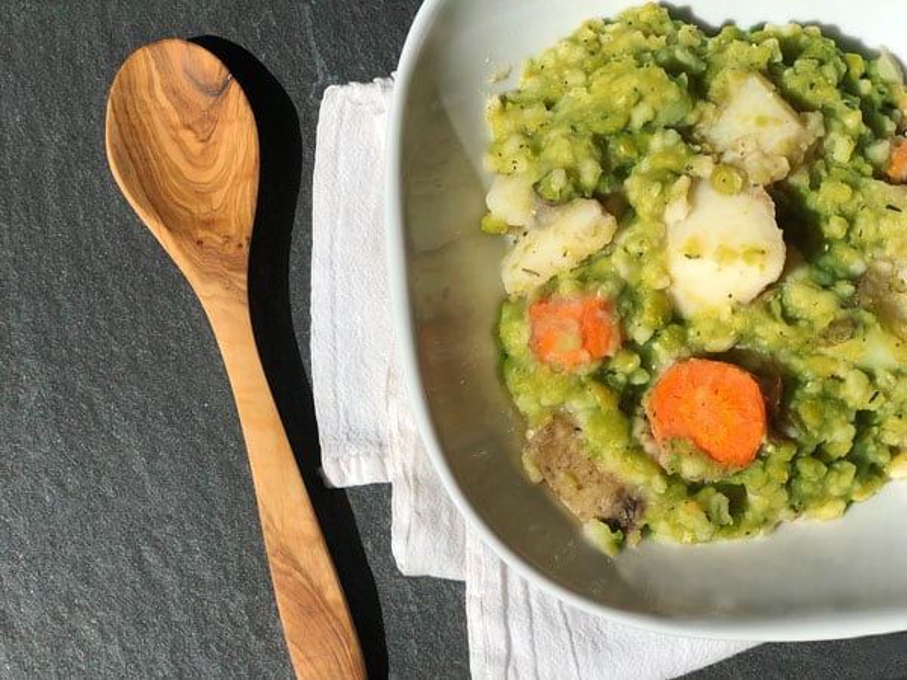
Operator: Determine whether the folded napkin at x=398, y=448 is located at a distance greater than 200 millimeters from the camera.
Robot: Yes
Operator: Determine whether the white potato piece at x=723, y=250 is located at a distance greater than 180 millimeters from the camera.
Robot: Yes
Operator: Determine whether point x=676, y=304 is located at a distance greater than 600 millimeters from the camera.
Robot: No
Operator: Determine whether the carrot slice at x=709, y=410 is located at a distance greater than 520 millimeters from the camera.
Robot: No
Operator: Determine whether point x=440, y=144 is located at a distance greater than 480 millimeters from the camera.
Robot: No
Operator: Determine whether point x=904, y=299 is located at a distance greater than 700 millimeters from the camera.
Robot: No
